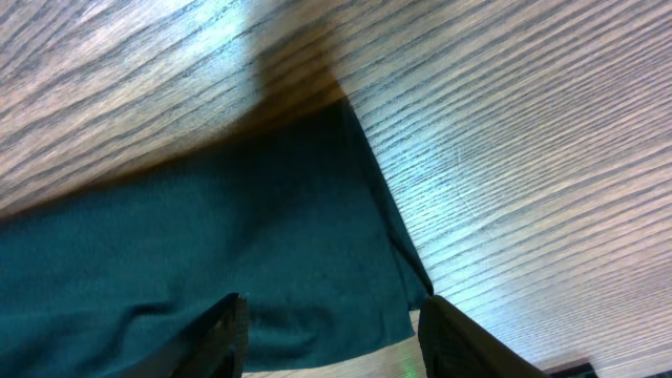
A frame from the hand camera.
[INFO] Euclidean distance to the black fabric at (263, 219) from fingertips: 77 mm
